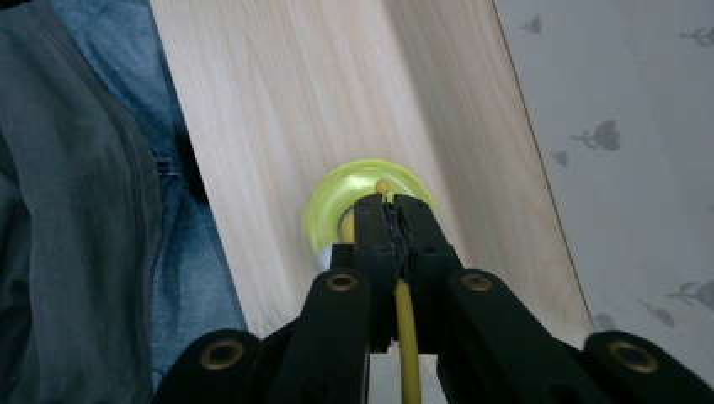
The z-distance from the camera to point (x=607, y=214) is 23.5cm.
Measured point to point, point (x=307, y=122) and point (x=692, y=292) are 26.4cm apart.
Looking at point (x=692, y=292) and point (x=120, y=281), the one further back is point (x=120, y=281).
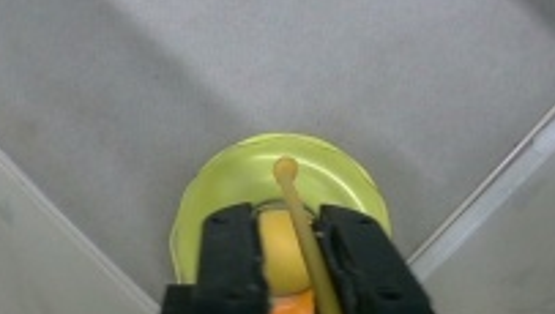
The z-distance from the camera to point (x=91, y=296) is 23.3cm.
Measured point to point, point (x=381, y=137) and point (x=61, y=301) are 16.0cm apart.
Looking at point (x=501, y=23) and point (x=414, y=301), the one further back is point (x=501, y=23).
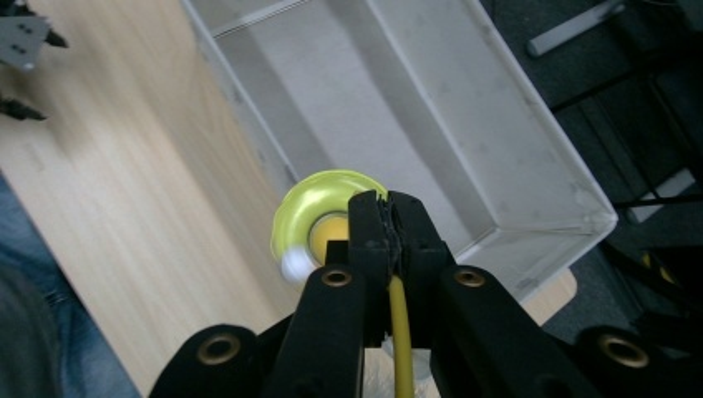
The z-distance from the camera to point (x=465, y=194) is 55.2cm.
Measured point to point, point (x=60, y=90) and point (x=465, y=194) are 57.2cm apart.
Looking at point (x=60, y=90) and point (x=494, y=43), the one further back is point (x=60, y=90).
